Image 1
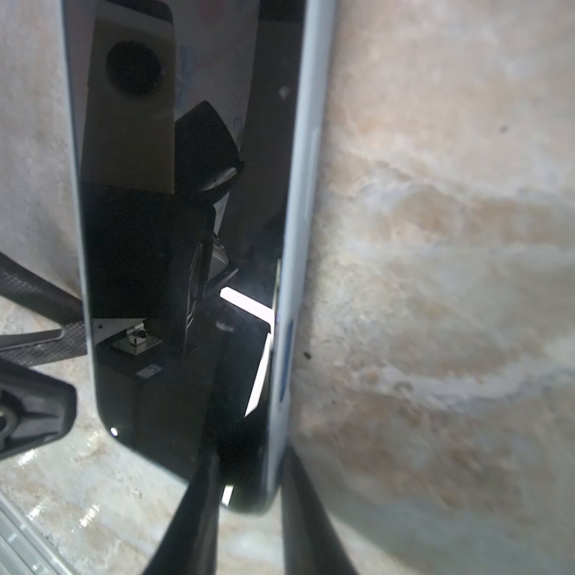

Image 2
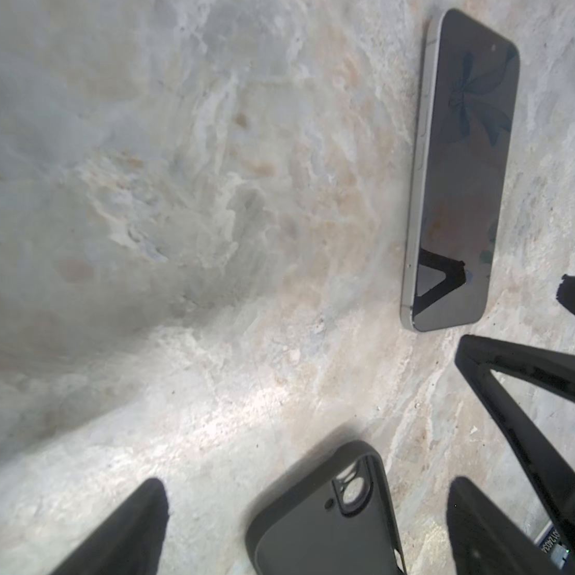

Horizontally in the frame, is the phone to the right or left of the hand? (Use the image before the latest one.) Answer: Left.
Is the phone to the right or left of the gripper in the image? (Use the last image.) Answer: Right.
